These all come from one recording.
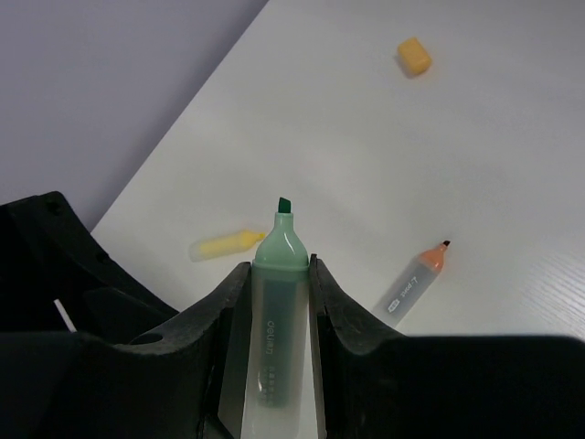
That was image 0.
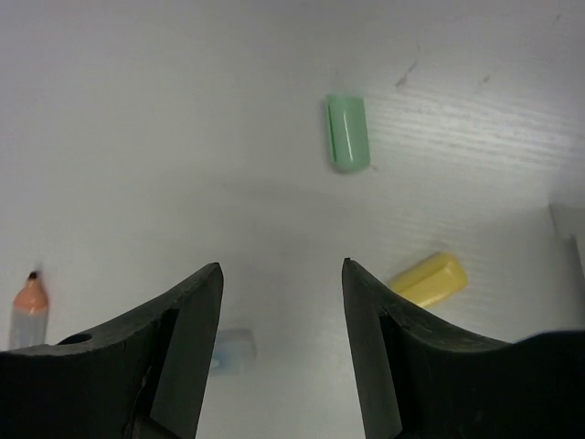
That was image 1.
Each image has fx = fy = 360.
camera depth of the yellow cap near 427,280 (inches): 8.0
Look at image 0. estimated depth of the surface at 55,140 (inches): 18.3
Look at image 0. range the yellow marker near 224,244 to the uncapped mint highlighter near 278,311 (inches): 11.5
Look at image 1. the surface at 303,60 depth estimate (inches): 8.3
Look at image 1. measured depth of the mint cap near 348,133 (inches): 8.0
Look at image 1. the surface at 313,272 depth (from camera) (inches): 8.9
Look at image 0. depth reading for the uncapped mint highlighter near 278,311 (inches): 5.5
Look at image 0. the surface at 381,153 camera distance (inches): 15.0
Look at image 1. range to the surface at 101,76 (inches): 9.3
